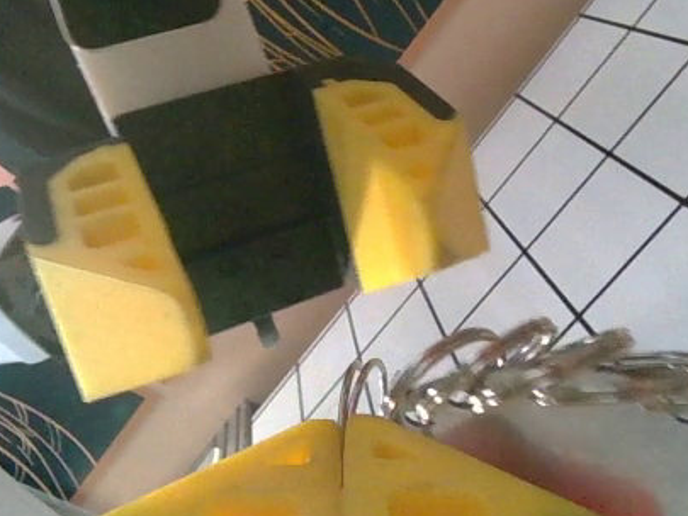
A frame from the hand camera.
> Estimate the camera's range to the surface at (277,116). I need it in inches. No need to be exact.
7
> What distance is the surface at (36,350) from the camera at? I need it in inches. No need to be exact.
12
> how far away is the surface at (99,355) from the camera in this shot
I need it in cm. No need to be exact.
13
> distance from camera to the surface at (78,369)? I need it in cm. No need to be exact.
13
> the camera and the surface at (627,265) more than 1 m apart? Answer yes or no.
no
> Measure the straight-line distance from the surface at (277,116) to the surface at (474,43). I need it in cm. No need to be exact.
60
